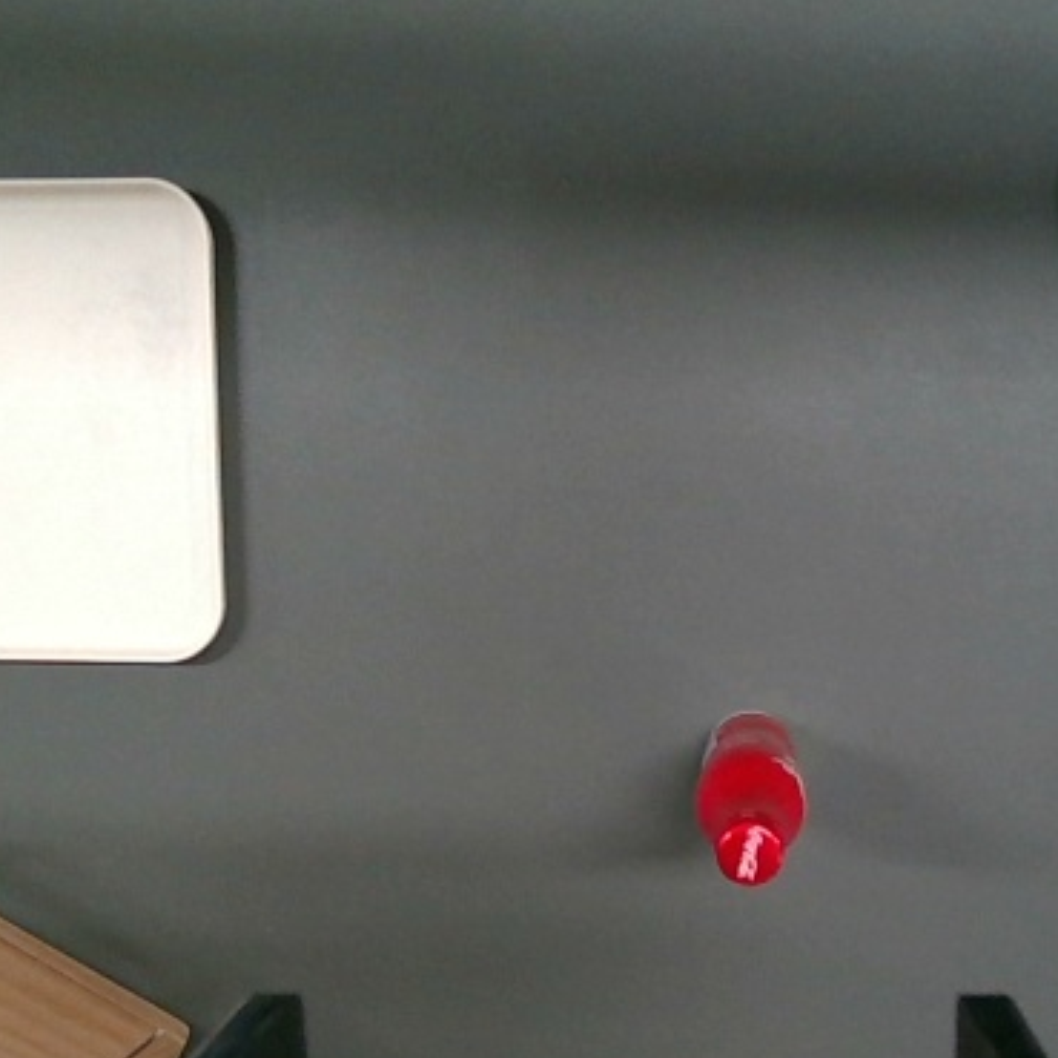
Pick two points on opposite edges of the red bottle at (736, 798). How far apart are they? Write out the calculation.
True size ≈ 5.1 cm
Edge pixels: (695, 798), (807, 798)
Size in pixels = 807 − 695 = 112 px
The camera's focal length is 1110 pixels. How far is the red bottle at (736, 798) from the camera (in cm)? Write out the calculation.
Depth = focal length × true size ÷ size in pixels = 1110 × 5.1 ÷ 112 = 50.5 cm
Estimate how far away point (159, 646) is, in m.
0.637
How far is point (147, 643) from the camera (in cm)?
63.7
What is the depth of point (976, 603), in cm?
61.6
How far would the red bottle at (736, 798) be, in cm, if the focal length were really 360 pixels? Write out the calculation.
Depth = focal length × true size ÷ size in pixels = 360 × 5.1 ÷ 112 = 16.4 cm
